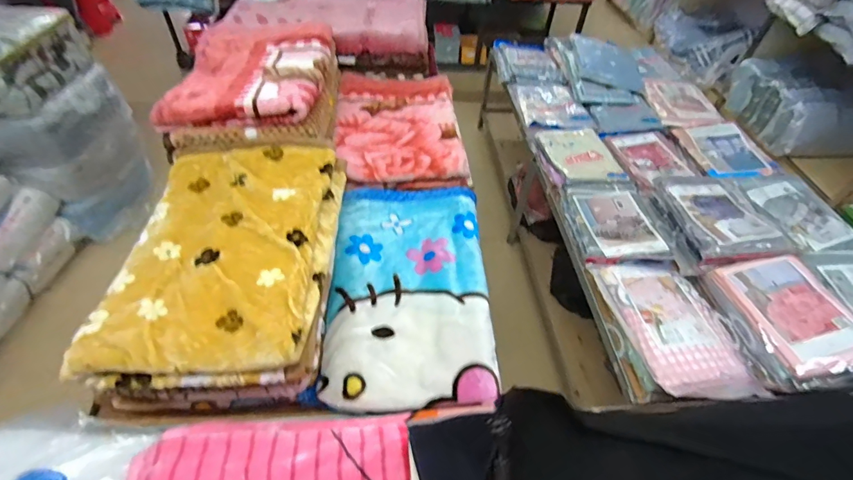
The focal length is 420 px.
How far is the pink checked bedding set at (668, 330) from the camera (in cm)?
112.9
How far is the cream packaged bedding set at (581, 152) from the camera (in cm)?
155.5
